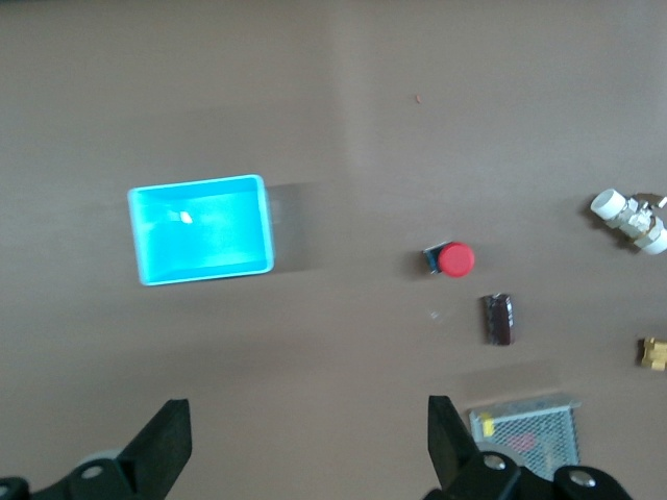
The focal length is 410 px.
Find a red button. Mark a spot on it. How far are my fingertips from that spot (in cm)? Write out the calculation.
Where the fingertips would meet: pixel (311, 407), depth ≈ 16.4 cm
Red button: pixel (456, 255), depth ≈ 43.8 cm
Forward = object depth - fingertip depth = 43.8 - 16.4 = 27.4 cm
Right of the fingertips ≈ 14.1 cm
Down from the fingertips ≈ -6.1 cm
Total distance = √(forward² + right² + down²) = √(27.4² + 14.1² + (-6.1)²) = 31.4 cm
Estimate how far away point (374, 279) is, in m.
0.52
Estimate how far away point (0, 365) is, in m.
0.52
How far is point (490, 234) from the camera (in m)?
0.52
